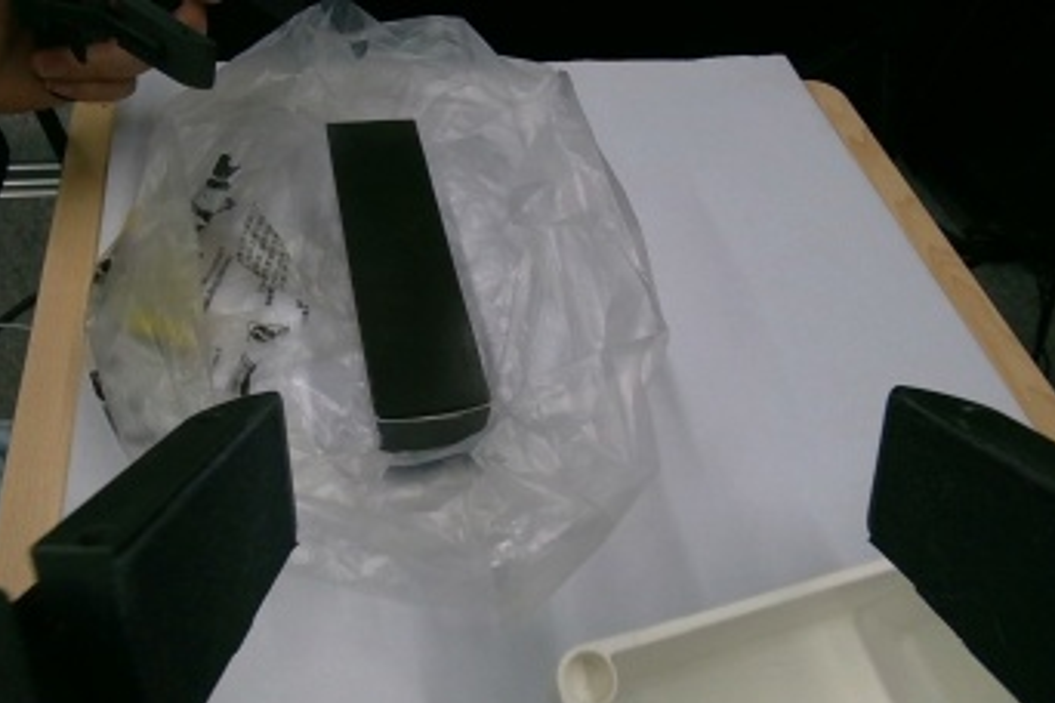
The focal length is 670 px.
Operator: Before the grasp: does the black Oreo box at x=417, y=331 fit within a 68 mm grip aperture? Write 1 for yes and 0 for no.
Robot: 1
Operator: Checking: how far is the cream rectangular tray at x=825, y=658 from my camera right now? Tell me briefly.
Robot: About 298 mm.
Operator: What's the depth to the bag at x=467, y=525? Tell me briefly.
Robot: 242 mm from the camera.
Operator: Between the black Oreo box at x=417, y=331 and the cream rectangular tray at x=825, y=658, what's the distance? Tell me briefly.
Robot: Somewhere around 232 mm.
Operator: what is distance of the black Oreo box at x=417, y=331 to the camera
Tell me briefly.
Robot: It's 291 mm away.
